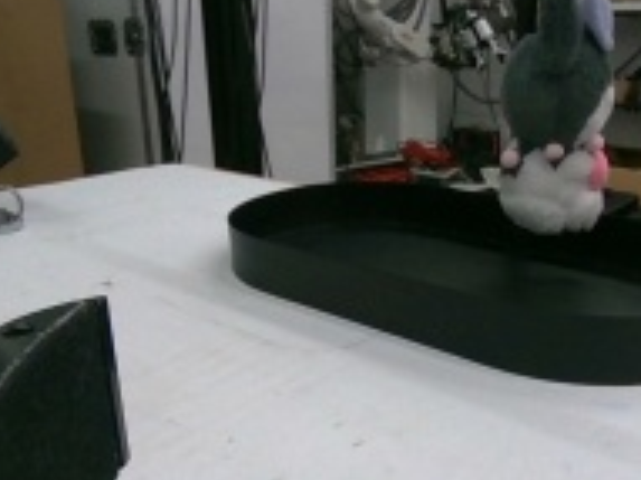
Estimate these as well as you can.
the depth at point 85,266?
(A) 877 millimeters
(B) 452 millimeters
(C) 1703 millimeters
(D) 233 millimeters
(B)
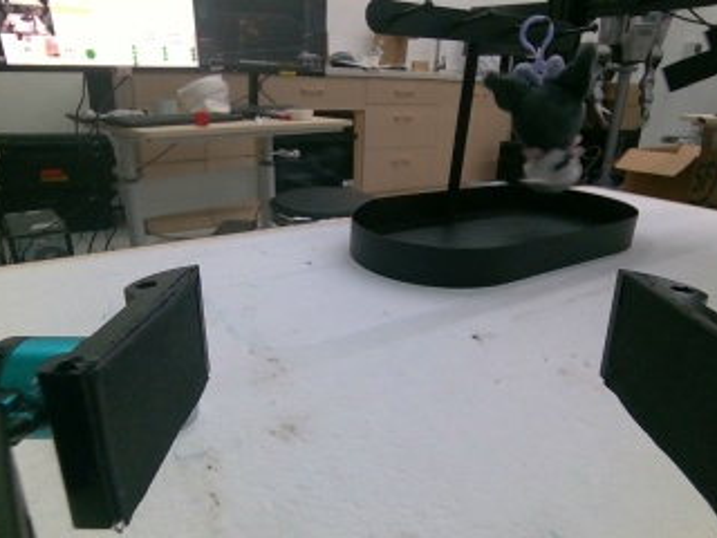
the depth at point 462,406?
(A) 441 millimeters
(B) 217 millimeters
(B)
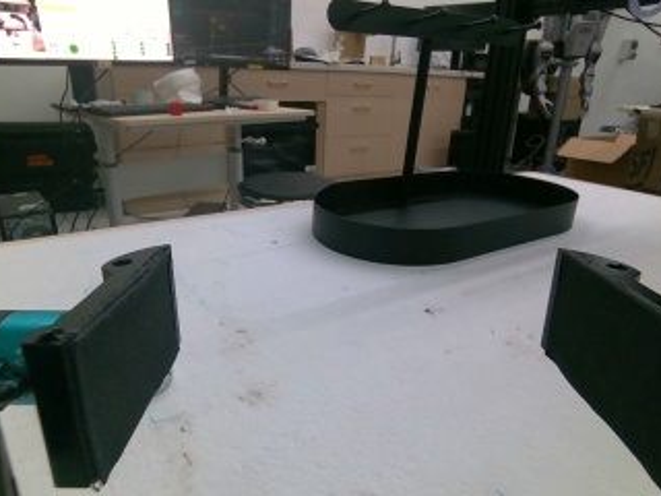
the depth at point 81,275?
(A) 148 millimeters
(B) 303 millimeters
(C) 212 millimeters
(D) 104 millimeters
(B)
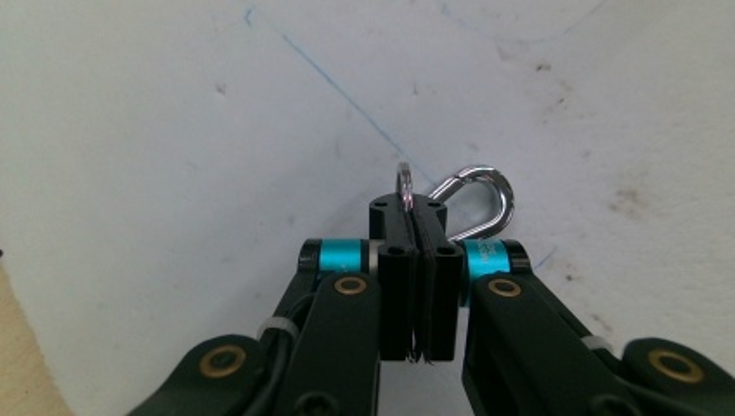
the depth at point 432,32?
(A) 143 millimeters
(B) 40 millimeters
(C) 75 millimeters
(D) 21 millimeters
(A)
